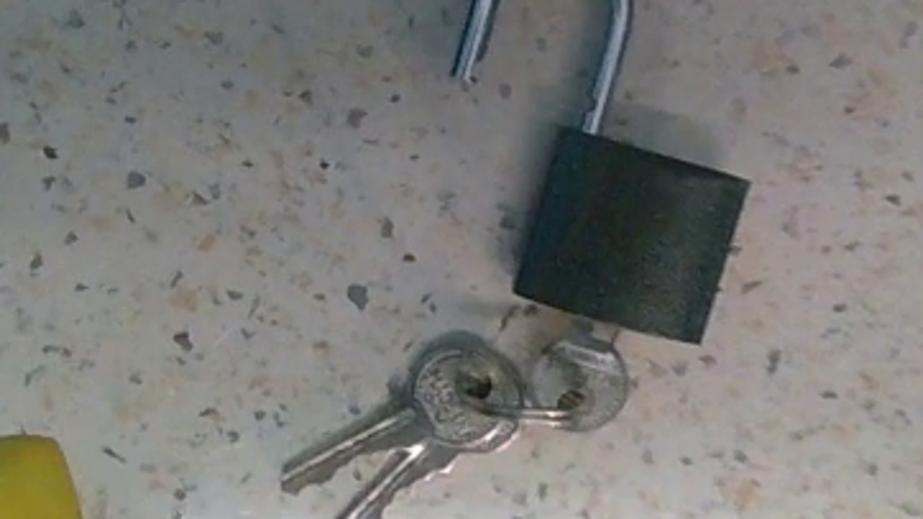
### If the photo were rotated 90 degrees clockwise, which would be further left: the silver keys at (433, 423) or the dark rectangular metal padlock at (632, 233)?
the silver keys

### Which way in the image should the silver keys at (433, 423) be dragged so it ends up nearer the dark rectangular metal padlock at (632, 233), left or right?
right

### Going straight to the silver keys at (433, 423) from the dark rectangular metal padlock at (632, 233), does the wrist move toward the image's right or left side?
left

### If the picture loses rows of pixels from its bottom, does the silver keys at (433, 423) outlast the dark rectangular metal padlock at (632, 233)?
no

